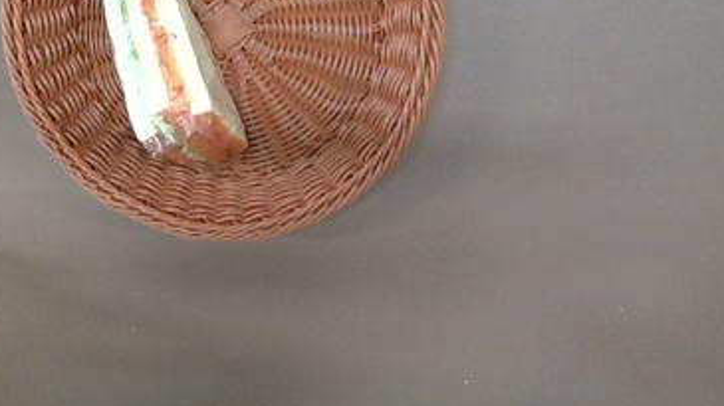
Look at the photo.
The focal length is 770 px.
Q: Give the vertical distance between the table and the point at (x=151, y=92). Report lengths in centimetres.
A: Around 11.6 cm.
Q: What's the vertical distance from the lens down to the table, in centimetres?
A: Around 56.6 cm.
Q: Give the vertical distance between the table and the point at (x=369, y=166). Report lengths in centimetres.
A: Around 5.1 cm.
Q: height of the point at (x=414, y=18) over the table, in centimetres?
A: Around 3.9 cm.
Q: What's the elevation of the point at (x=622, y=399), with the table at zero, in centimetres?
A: Around 0.0 cm.
